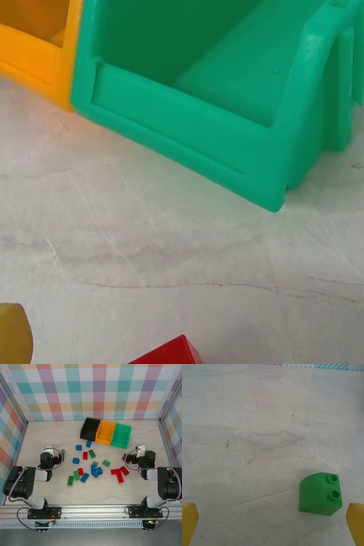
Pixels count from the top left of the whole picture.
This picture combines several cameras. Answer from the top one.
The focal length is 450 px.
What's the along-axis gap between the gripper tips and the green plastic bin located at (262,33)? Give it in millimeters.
215 mm more.

